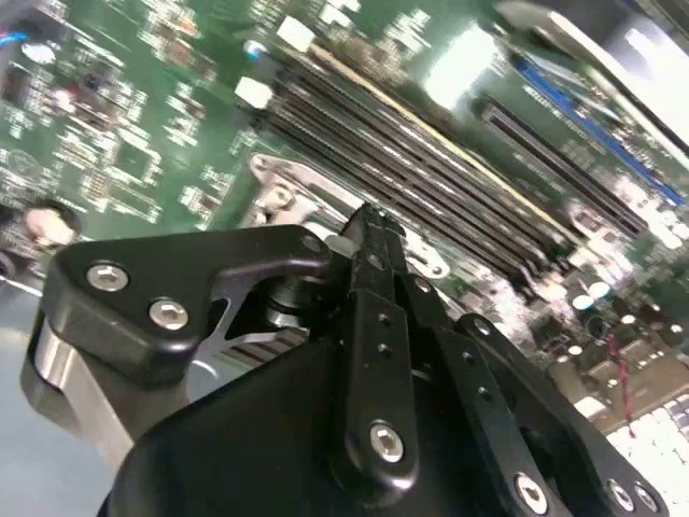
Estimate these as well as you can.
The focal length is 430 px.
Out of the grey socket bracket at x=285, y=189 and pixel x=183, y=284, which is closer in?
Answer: pixel x=183, y=284
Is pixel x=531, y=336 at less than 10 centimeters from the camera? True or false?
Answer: False
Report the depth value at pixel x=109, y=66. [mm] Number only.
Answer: 155
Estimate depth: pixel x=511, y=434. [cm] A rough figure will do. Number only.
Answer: 8
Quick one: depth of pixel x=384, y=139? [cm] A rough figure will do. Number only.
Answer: 16
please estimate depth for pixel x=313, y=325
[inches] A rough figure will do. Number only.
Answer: 4
